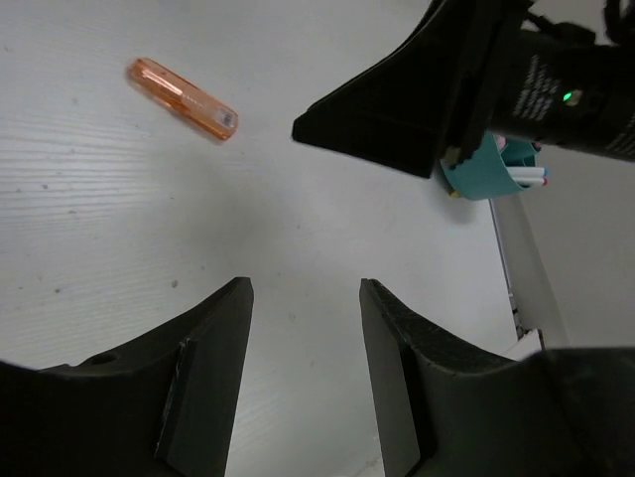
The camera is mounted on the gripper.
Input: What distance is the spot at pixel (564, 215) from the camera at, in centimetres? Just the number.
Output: 67.2
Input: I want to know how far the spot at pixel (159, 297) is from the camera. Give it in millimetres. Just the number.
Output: 265
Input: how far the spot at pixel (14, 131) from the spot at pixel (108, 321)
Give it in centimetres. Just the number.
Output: 12.4
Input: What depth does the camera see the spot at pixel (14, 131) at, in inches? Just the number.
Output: 8.8
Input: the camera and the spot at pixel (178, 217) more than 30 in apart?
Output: no
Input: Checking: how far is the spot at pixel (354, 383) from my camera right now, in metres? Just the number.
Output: 0.378
